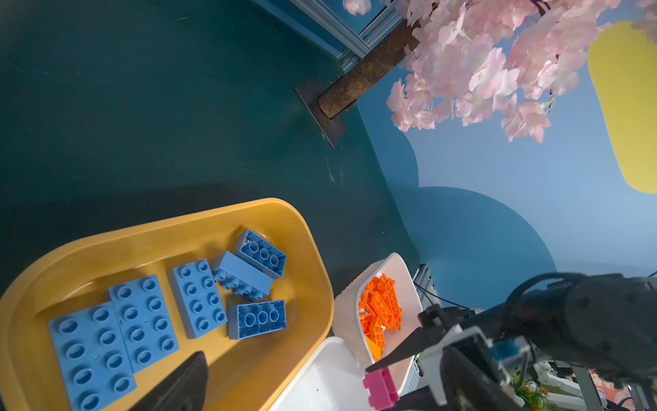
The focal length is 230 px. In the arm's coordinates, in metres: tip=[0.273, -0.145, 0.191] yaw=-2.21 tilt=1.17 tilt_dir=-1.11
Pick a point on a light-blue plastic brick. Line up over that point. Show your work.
Light-blue plastic brick: at (90, 348)
Where the gripper would land: (168, 362)
Error right in the image ≈ -0.057 m
Error up in the image ≈ 0.008 m
Image right, in the arm's axes = (cos(yaw), sin(yaw)) = (cos(-2.21), sin(-2.21)) = (-0.597, -0.803)
Image up, in the arm's axes = (-sin(yaw), cos(yaw)) = (0.803, -0.597)
Move = error right * image right + error up * image up = -0.057 * (-0.597, -0.803) + 0.008 * (0.803, -0.597) = (0.040, 0.041) m
New position = tip + move = (0.273, -0.145) + (0.040, 0.041) = (0.313, -0.104) m
Distance to move = sqrt(0.040^2 + 0.041^2) = 0.057 m
Already lined up (within 0.02 m)? 0.057 >= 0.02, so no
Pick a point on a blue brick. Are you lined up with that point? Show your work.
Blue brick: at (138, 298)
Where the gripper would land: (168, 362)
Error right in the image ≈ -0.040 m
Error up in the image ≈ 0.042 m
Image right, in the arm's axes = (cos(yaw), sin(yaw)) = (cos(-2.21), sin(-2.21)) = (-0.597, -0.803)
Image up, in the arm's axes = (-sin(yaw), cos(yaw)) = (0.803, -0.597)
Move = error right * image right + error up * image up = -0.040 * (-0.597, -0.803) + 0.042 * (0.803, -0.597) = (0.058, 0.007) m
New position = tip + move = (0.273, -0.145) + (0.058, 0.007) = (0.331, -0.138) m
Distance to move = sqrt(0.058^2 + 0.007^2) = 0.058 m
Lined up (within 0.02 m)? 0.058 >= 0.02, so no
